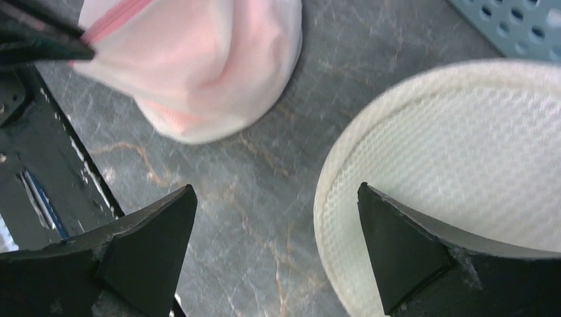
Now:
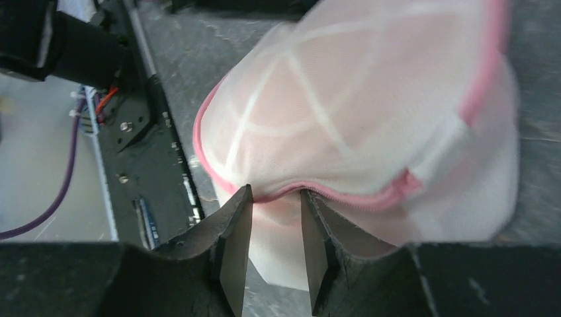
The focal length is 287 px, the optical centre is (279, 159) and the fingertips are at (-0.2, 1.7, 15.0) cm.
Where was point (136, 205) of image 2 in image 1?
[21, 177]
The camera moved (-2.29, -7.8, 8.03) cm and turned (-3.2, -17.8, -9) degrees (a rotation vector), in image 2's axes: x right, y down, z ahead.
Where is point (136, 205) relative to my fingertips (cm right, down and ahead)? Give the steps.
In image 1: (21, 177)
Lens distortion: small
Without the rotation = (21, 177) rotated by (3.2, 17.8, 9) degrees = (151, 132)
Parallax in y = 132 - 205 = -73 px
Pixels from centre = 132 - 159 = -27 px
Depth = (focal length * move down - pixels from centre * move ahead) / parallax = (287 * (-7.8) - (-27) * 8.03) / (-73) = (-2238.6 - (-216.81)) / (-73) = -2021.79 / (-73) = 27.7 cm
Right of the camera = (x - centre x) * depth / focal length = (136 - 279) * 27.7 / 287 = -13.8 cm
Down from the camera = (y - centre y) * depth / focal length = (205 - 159) * 27.7 / 287 = 4.4 cm
From the fingertips = (right, down, depth) - fingertips = (-13.8, 4.4, 27.7) - (-0.2, 1.7, 15.0) = (-13.6, 2.7, 12.7) cm
Is that point where the fingertips would close? no
